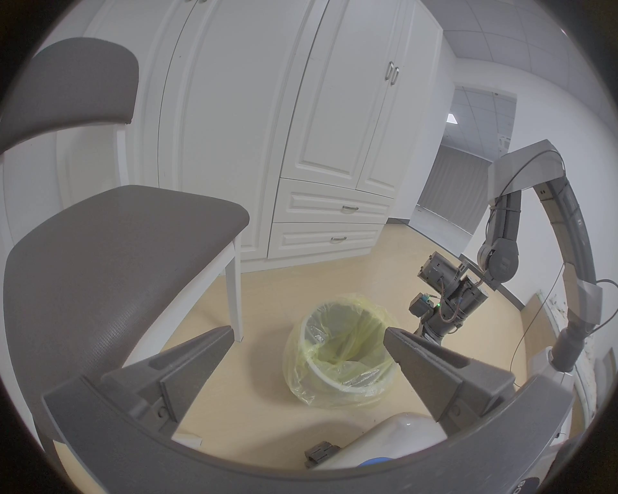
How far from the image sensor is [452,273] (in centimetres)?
22.6

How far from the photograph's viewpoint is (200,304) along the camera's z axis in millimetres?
543

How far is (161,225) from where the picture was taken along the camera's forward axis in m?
0.163

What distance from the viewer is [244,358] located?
430 millimetres

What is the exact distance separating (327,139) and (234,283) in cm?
59.0

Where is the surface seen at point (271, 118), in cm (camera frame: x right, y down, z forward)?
(-11.7, -40.9, 43.8)

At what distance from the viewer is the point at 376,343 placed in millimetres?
351

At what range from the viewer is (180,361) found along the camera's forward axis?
0.048 metres

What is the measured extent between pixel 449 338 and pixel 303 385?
885mm

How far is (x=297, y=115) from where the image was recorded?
469 mm

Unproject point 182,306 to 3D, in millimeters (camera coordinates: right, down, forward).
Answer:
(-150, 71, 163)

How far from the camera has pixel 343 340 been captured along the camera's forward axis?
1.393 feet

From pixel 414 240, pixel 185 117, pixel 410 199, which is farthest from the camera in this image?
pixel 410 199

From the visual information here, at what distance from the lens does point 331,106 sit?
19.46 inches

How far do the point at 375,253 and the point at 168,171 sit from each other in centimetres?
132.8

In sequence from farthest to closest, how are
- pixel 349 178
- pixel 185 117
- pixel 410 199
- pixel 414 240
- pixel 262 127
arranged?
pixel 410 199, pixel 414 240, pixel 349 178, pixel 262 127, pixel 185 117

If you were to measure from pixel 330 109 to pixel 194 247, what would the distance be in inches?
25.42

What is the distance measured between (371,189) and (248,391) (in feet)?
3.265

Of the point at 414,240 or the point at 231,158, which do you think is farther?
the point at 414,240

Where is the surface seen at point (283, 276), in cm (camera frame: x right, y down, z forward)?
(-12.3, 14.0, 80.7)

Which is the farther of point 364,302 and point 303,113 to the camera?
point 303,113

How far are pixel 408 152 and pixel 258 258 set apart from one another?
103.0cm

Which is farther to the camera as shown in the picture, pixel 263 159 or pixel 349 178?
pixel 349 178
